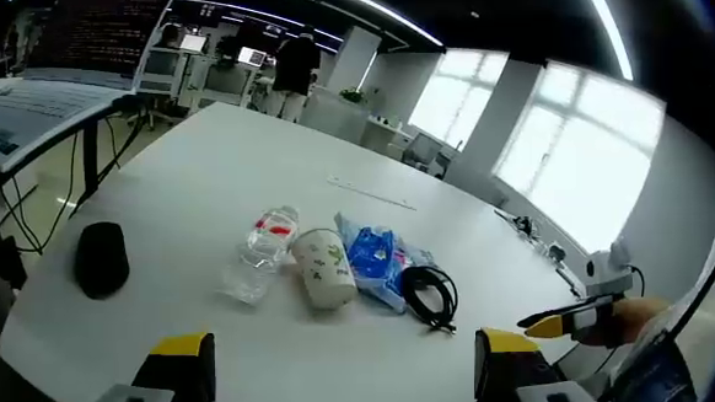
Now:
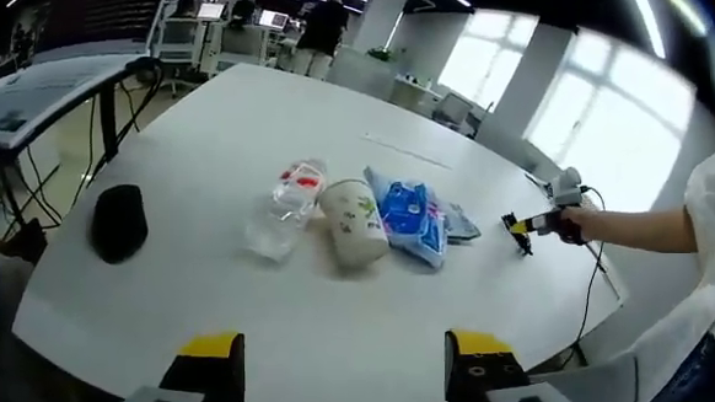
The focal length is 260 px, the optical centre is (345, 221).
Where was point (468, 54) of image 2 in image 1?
[439, 94]
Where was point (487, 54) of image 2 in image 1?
[457, 93]
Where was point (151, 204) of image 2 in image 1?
[133, 243]
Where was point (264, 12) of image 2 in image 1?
[243, 49]
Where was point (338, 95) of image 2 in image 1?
[310, 139]
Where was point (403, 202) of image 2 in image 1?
[370, 247]
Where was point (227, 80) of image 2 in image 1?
[207, 120]
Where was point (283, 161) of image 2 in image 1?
[257, 207]
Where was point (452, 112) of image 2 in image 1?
[422, 152]
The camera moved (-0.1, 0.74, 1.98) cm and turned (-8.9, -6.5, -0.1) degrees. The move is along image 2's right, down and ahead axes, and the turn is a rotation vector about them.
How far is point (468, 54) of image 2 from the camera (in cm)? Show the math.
Same point in image 1: (439, 94)
Lens distortion: too large to triangulate
Depth ≈ 335.2 cm
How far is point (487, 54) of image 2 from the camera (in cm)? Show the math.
Same point in image 1: (457, 93)
Lens distortion: too large to triangulate
Depth ≈ 296.8 cm
